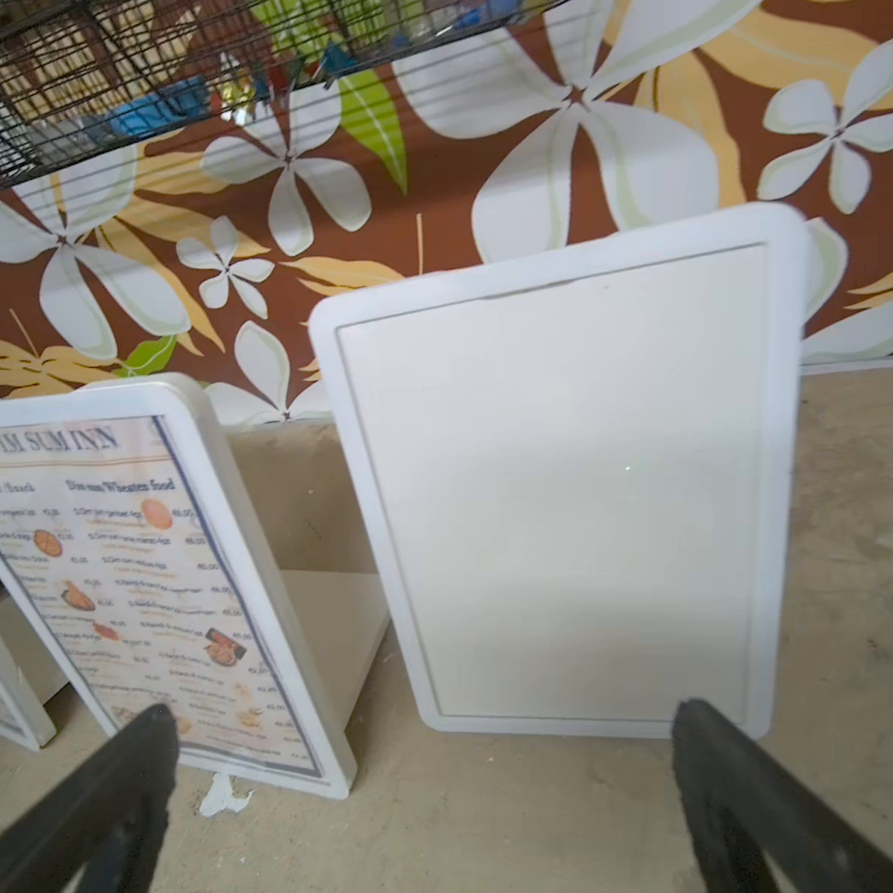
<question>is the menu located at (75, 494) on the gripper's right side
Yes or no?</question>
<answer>no</answer>
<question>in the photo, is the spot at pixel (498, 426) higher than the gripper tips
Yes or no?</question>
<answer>yes</answer>
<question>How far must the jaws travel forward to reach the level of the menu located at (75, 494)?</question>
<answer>0.12 metres</answer>
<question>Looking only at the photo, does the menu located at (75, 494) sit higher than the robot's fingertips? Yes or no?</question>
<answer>yes</answer>
